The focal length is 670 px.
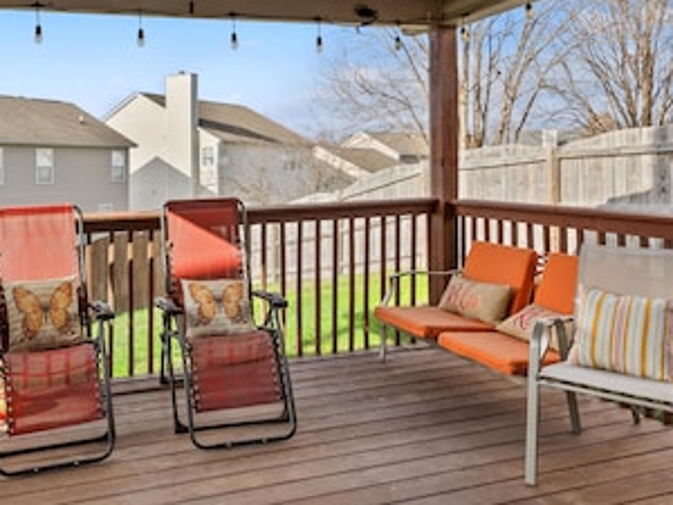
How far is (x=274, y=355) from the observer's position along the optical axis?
155 inches

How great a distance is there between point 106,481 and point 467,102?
12.4 m

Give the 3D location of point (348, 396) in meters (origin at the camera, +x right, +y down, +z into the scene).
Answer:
(0.04, 0.90, 4.48)

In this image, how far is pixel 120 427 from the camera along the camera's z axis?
3.81 meters

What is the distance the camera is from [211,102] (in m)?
16.7

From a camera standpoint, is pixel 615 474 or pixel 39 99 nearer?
pixel 615 474

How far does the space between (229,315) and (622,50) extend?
1358cm

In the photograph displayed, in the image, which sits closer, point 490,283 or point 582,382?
point 582,382

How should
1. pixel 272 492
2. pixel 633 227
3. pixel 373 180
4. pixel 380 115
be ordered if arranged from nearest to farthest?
pixel 272 492, pixel 633 227, pixel 373 180, pixel 380 115

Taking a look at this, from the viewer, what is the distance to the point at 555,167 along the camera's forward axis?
842 centimetres

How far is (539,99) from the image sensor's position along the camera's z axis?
48.4 ft

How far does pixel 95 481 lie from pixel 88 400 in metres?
0.44

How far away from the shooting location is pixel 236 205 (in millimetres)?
4346

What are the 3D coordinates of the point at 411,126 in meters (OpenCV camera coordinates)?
(1.48, -2.66, 14.20)

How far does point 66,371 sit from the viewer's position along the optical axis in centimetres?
339

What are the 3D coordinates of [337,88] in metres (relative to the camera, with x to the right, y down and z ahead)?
(-0.03, -3.67, 14.78)

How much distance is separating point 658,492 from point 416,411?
1287mm

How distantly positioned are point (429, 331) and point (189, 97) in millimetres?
9520

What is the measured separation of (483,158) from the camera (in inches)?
380

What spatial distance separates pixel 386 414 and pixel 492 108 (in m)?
11.4

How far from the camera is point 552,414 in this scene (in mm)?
4389

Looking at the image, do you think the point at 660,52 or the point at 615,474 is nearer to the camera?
the point at 615,474

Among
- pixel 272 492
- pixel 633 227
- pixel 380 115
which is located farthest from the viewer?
pixel 380 115
